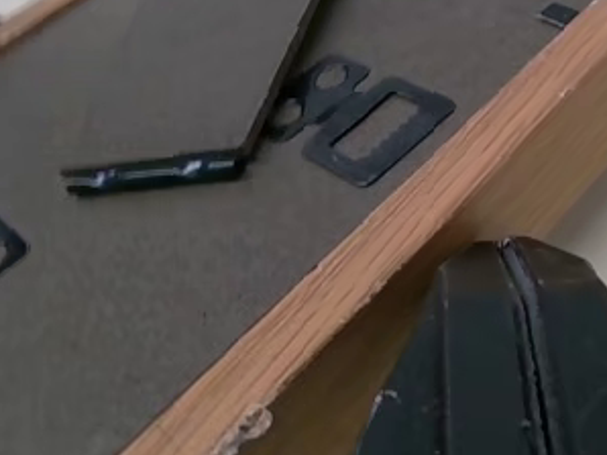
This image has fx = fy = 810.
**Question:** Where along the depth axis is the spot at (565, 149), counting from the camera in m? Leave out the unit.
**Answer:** 0.10

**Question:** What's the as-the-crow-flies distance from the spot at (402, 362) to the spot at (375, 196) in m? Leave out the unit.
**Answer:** 0.03

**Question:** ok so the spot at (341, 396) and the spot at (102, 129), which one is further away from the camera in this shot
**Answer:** spot at (102, 129)

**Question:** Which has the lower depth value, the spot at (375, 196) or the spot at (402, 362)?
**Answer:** spot at (402, 362)

